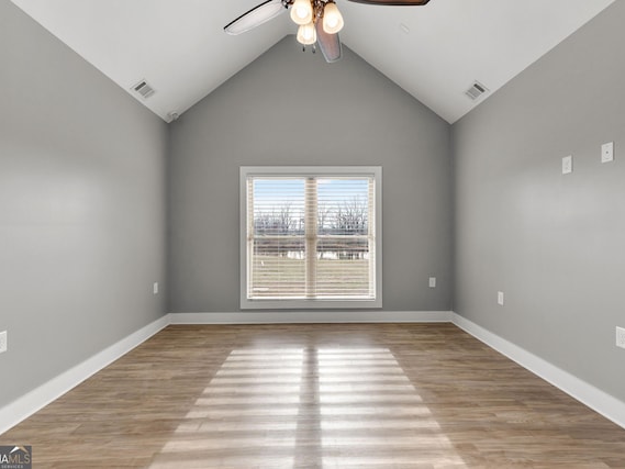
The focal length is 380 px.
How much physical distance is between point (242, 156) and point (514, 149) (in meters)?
2.98

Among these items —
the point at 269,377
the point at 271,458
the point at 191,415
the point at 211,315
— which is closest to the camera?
the point at 271,458

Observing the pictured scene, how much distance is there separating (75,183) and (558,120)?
360 centimetres

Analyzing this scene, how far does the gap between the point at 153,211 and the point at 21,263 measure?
2.01 meters

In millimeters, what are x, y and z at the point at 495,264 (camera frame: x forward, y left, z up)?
(3728, -1780, -288)

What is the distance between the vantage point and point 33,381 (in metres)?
2.42

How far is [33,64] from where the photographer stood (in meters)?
2.42

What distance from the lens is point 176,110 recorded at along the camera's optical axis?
4.54m

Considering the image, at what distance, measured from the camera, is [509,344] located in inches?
136

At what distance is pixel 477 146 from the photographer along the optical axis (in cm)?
410

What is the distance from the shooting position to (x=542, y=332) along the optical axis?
3.00m

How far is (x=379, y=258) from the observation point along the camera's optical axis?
4765mm

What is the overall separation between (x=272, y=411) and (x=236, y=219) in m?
2.77

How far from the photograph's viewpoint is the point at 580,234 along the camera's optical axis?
2.59 meters

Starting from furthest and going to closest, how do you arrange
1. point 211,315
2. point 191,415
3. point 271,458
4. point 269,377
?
point 211,315
point 269,377
point 191,415
point 271,458

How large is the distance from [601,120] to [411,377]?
2.17 metres

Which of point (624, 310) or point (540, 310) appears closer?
point (624, 310)

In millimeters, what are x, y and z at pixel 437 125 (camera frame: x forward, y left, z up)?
(4787, -1560, 1355)

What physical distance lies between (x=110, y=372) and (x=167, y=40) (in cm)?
285

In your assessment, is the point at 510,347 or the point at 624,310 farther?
the point at 510,347

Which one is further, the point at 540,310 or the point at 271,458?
the point at 540,310

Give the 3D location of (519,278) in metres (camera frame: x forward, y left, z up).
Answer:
(3.33, -1.79, -0.38)

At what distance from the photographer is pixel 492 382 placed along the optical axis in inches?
112
